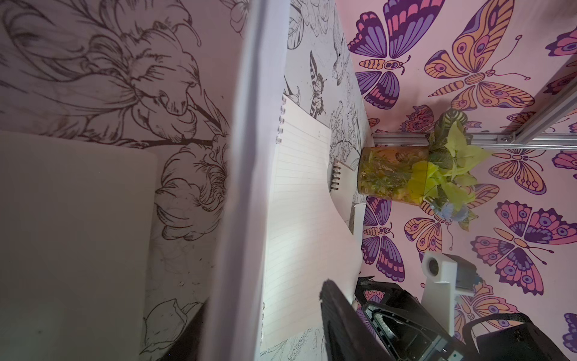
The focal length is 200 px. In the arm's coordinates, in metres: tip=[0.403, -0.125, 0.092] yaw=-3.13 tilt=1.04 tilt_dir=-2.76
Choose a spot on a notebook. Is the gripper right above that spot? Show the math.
Notebook: pixel (339, 178)
Where the gripper would land: (180, 248)
Offset right in the image ≈ 0.351 m
Offset up in the image ≈ -0.003 m
Image right, in the arm's axes = (cos(yaw), sin(yaw)) = (cos(-3.13), sin(-3.13)) = (-1.000, -0.012)
Image up, in the arm's axes = (-sin(yaw), cos(yaw)) = (0.012, -1.000)
Move = offset right · image right + offset up · image up = 0.351 · (-1.000, -0.012) + (-0.003) · (0.012, -1.000) = (-0.351, -0.001) m
New position = tip + move = (0.403, -0.125) + (-0.351, -0.001) = (0.052, -0.126) m
Length of the move = √((-0.351)² + (-0.001)²) = 0.351 m
Lined up (within 0.02 m)? 0.351 ≥ 0.02, so no
